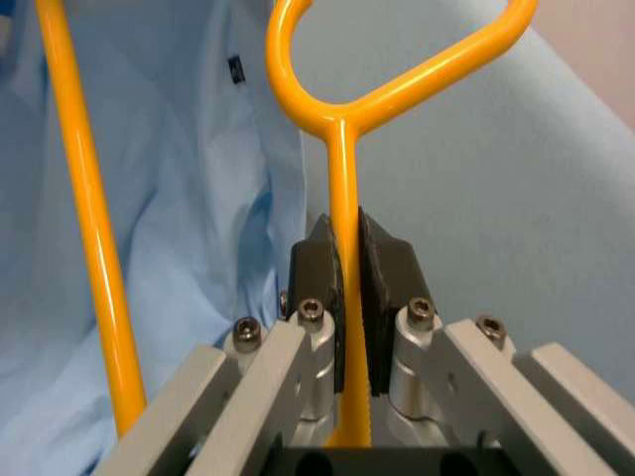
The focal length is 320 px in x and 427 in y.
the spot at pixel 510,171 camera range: 0.43 m
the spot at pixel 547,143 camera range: 0.40 m
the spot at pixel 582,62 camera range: 0.45 m
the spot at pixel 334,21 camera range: 0.53 m
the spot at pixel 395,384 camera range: 0.09 m
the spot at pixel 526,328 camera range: 0.45 m
